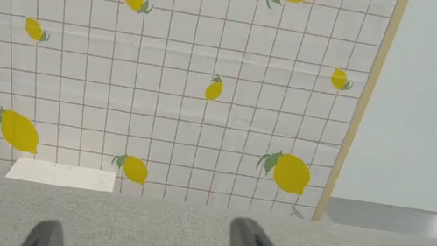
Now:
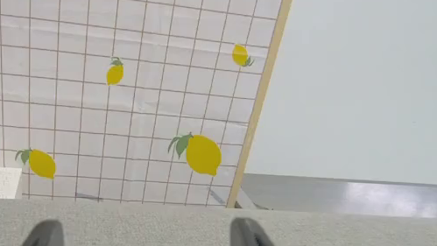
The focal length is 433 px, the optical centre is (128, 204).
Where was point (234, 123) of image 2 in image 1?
[326, 144]
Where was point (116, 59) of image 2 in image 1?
[217, 77]
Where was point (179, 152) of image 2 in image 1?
[268, 169]
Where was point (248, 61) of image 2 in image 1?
[346, 85]
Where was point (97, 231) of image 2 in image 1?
[214, 227]
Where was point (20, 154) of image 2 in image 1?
[117, 159]
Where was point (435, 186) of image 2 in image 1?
out of view
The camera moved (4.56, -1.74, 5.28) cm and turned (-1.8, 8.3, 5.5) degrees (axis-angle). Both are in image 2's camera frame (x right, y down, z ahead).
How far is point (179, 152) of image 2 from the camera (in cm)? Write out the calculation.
Match in image 1: (268, 169)
Lens distortion: small
Corrected for the turn = (268, 169) rotated by (1.8, -8.3, -5.5) degrees = (197, 147)
Shift in x = 197 - 179 = 18 px
Pixels from centre = 197 - 128 = 69 px
Depth = (focal length * move right - pixels from centre * move ahead) / shift = (433 * 4.56 - 69 * 5.28) / 18 = (1974.48 - 364.32) / 18 = 1610.16 / 18 = 89.5 cm
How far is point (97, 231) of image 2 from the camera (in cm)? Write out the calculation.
Match in image 1: (214, 227)
Lens distortion: small
Corrected for the turn = (214, 227) rotated by (1.8, -8.3, -5.5) degrees = (151, 208)
Shift in x = 151 - 97 = 54 px
Pixels from centre = 151 - 128 = 23 px
Depth = (focal length * move right - pixels from centre * move ahead) / shift = (433 * 4.56 - 23 * 5.28) / 54 = (1974.48 - 121.44) / 54 = 1853.04 / 54 = 34.3 cm
